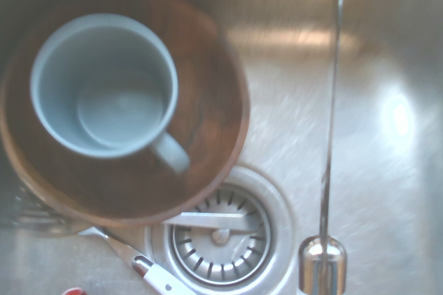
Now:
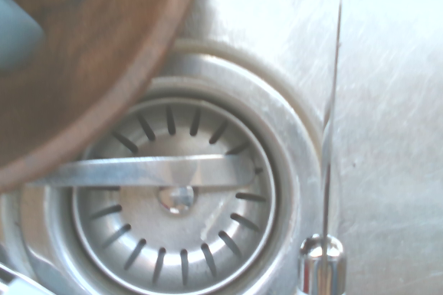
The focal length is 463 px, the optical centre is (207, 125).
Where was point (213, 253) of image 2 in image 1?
[237, 265]
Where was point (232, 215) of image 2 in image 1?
[247, 247]
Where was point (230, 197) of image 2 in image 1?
[247, 237]
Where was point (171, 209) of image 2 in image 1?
[217, 241]
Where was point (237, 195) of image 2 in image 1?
[250, 237]
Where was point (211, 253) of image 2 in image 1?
[236, 265]
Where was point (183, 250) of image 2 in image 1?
[222, 264]
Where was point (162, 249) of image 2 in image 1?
[211, 263]
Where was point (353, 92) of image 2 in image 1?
[305, 187]
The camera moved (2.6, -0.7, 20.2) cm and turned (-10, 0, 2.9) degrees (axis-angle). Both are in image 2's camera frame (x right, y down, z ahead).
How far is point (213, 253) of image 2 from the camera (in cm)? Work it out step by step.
Match in image 1: (237, 265)
Lens distortion: small
Corrected for the turn = (237, 265) rotated by (10, 0, -2.9) degrees = (241, 179)
Parallax in y = 179 - 253 = -74 px
Pixels from centre = 179 - 125 = 54 px
Depth = (focal length * move down - pixels from centre * move ahead) / parallax = (463 * (-0.7) - 54 * 20.2) / (-74) = (-324.1 - 1090.8) / (-74) = -1414.9 / (-74) = 19.1 cm
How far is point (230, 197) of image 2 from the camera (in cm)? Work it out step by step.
Match in image 1: (247, 237)
Lens distortion: small
Corrected for the turn = (247, 237) rotated by (10, 0, -2.9) degrees = (249, 152)
Parallax in y = 152 - 197 = -45 px
Pixels from centre = 152 - 125 = 27 px
Depth = (focal length * move down - pixels from centre * move ahead) / parallax = (463 * (-0.7) - 27 * 20.2) / (-45) = (-324.1 - 545.4) / (-45) = -869.5 / (-45) = 19.3 cm
